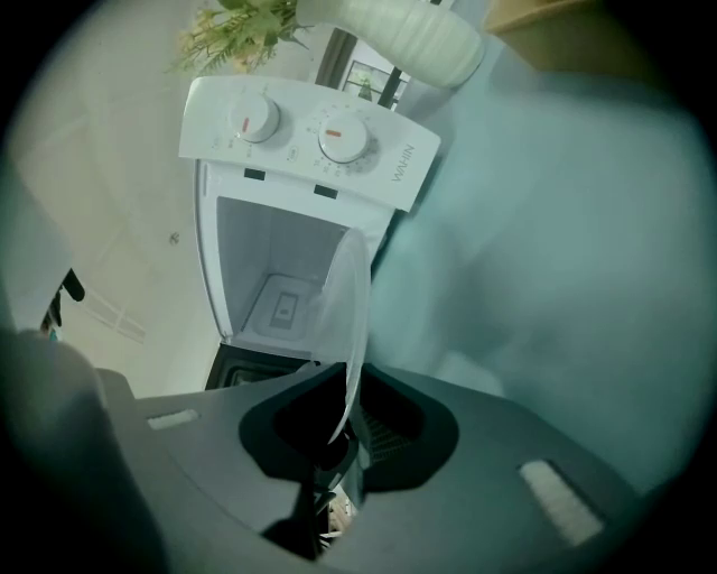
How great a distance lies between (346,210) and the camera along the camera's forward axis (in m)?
0.175

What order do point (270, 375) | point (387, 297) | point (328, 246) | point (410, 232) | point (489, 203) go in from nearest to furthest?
point (489, 203), point (410, 232), point (387, 297), point (270, 375), point (328, 246)

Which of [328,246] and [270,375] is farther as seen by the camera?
[328,246]

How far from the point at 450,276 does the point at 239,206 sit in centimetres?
27.1

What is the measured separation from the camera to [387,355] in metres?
0.179

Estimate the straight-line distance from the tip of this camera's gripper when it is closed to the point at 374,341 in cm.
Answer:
11.3

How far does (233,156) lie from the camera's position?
0.105m

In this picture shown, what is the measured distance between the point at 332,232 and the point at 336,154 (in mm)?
343

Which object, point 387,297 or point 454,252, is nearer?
point 454,252

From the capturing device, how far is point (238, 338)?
0.964 feet

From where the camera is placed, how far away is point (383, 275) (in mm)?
217

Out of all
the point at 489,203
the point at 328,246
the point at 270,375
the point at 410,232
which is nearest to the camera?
the point at 489,203

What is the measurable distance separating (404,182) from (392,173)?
0.014m

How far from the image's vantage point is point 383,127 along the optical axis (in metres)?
0.107

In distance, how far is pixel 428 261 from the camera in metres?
0.141

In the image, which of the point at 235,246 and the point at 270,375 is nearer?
the point at 235,246

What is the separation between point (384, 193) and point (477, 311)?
0.120 metres

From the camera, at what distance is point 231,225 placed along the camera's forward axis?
0.198 metres

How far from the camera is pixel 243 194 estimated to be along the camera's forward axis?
0.497 ft

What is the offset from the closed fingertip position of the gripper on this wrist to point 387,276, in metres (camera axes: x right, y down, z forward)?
(0.046, -0.059, 0.103)

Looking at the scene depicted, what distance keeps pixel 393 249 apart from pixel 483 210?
0.119 metres

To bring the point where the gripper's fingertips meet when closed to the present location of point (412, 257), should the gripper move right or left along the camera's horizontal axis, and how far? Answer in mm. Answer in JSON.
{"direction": "right", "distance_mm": 64}

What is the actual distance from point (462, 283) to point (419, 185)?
0.317 feet

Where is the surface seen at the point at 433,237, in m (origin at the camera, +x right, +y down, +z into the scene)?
(0.068, -0.039, 0.139)

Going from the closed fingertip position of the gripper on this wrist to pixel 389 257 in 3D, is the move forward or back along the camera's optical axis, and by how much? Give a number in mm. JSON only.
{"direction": "forward", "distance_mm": 104}

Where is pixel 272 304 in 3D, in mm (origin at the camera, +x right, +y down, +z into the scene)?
(-219, 61, 418)

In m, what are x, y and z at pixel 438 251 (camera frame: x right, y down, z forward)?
(0.068, -0.024, 0.131)
